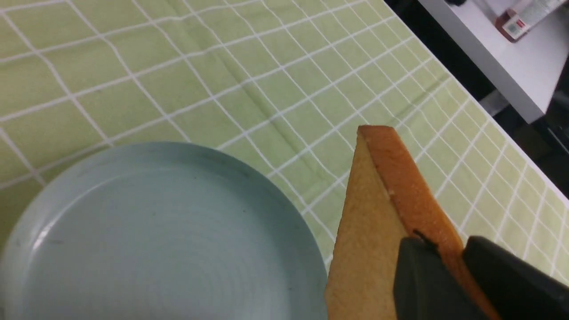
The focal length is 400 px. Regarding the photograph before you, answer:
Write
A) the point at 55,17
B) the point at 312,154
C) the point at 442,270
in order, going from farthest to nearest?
the point at 312,154 → the point at 55,17 → the point at 442,270

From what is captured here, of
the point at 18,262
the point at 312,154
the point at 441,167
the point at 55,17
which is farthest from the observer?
the point at 441,167

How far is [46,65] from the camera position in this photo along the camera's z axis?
0.299m

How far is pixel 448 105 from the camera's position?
1.973 ft

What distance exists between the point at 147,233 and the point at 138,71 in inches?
5.86

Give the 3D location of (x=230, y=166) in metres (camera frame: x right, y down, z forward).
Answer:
(-0.044, 0.001, 0.308)

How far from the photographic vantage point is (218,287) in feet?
0.893

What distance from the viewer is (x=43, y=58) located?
0.300 meters

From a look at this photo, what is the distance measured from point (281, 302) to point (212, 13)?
1.033 ft

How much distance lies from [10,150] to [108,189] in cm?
6.3

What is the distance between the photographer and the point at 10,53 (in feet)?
0.948

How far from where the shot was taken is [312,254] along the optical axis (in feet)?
0.975

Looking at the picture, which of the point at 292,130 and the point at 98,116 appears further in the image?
the point at 292,130

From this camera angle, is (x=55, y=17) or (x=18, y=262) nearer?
(x=18, y=262)

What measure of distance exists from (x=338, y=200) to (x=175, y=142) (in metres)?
0.165

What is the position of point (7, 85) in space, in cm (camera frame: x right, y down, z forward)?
(-19.2, -5.5, 27.6)

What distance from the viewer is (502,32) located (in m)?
0.818

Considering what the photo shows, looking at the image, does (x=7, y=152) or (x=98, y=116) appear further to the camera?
(x=98, y=116)

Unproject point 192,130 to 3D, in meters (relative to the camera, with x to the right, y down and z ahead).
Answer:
(-0.080, -0.030, 0.339)

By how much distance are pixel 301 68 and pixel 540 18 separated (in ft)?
1.942

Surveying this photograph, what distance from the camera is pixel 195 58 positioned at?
15.20 inches

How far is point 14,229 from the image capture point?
0.713 feet

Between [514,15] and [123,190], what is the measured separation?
2.726 feet
